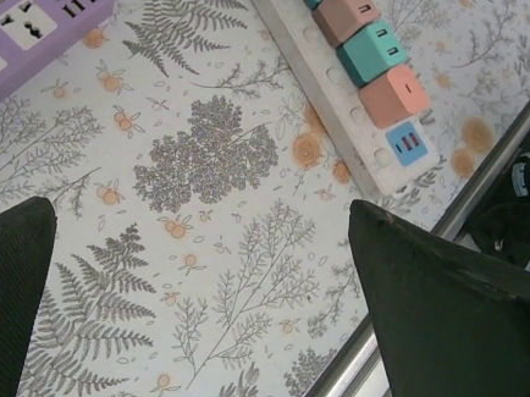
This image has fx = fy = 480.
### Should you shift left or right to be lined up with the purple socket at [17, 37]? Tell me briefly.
Left, judging by the image.

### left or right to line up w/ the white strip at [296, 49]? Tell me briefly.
Hmm, right.

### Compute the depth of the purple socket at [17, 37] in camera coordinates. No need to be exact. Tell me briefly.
Roughly 356 mm.

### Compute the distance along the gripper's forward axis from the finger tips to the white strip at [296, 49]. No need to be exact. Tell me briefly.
The white strip at [296, 49] is 267 mm ahead.

